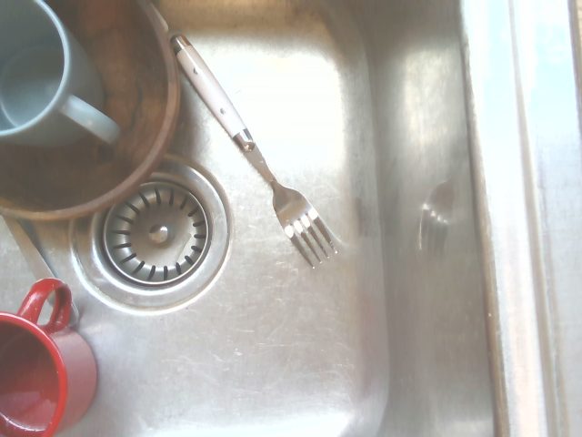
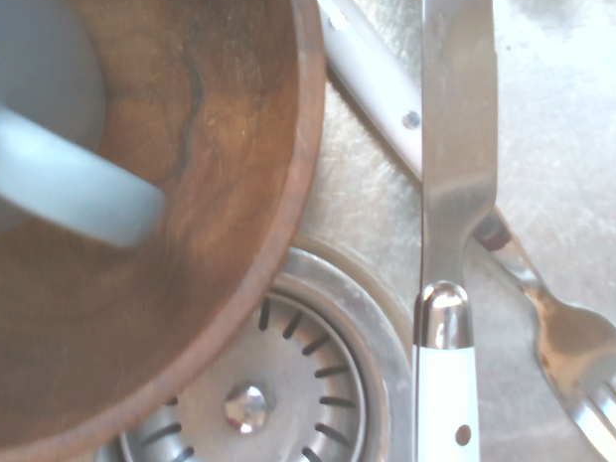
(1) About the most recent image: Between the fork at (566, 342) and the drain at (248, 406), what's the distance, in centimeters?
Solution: 10.2
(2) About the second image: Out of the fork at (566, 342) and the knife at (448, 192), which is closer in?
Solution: knife
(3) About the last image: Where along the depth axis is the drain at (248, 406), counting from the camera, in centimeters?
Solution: 20.1
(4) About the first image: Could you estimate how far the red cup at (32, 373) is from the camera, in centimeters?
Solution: 39.2
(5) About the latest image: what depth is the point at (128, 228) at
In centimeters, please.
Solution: 11.4
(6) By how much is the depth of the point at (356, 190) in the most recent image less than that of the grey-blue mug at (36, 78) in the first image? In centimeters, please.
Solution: 20.8
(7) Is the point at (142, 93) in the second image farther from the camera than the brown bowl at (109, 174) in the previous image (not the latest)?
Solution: No
